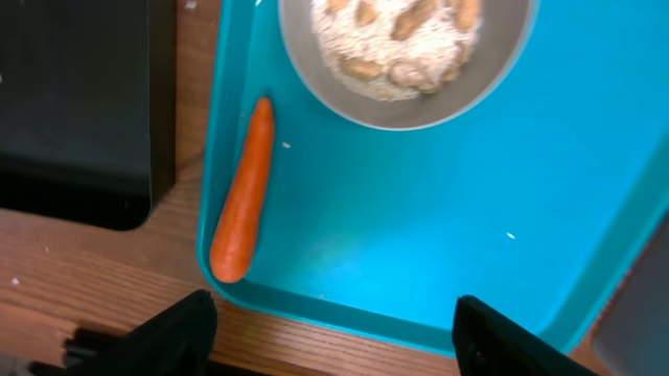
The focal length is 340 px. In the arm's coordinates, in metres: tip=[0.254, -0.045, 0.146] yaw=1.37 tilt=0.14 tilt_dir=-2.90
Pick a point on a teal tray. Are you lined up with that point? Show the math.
Teal tray: at (500, 205)
Where the gripper would land: (346, 165)
Offset right in the image ≈ 0.110 m
Offset up in the image ≈ -0.025 m
Image right, in the arm's axes = (cos(yaw), sin(yaw)) = (cos(1.37), sin(1.37)) = (0.199, 0.980)
Image up, in the arm's axes = (-sin(yaw), cos(yaw)) = (-0.980, 0.199)
Move = offset right × image right + offset up × image up = 0.110 × (0.199, 0.980) + (-0.025) × (-0.980, 0.199) = (0.046, 0.103) m
New position = tip + move = (0.254, -0.045) + (0.046, 0.103) = (0.300, 0.058) m
Distance to move = √(0.046² + 0.103²) = 0.113 m
Lined up (within 0.02 m)? 0.113 ≥ 0.02, so no
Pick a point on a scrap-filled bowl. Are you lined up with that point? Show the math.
Scrap-filled bowl: at (419, 113)
Where the gripper would land: (346, 165)
Offset right in the image ≈ 0.042 m
Offset up in the image ≈ 0.041 m
Image right, in the arm's axes = (cos(yaw), sin(yaw)) = (cos(1.37), sin(1.37)) = (0.199, 0.980)
Image up, in the arm's axes = (-sin(yaw), cos(yaw)) = (-0.980, 0.199)
Move = offset right × image right + offset up × image up = 0.042 × (0.199, 0.980) + 0.041 × (-0.980, 0.199) = (-0.032, 0.049) m
New position = tip + move = (0.254, -0.045) + (-0.032, 0.049) = (0.222, 0.004) m
Distance to move = √((-0.032)² + 0.049²) = 0.059 m
Lined up (within 0.02 m)? 0.059 ≥ 0.02, so no
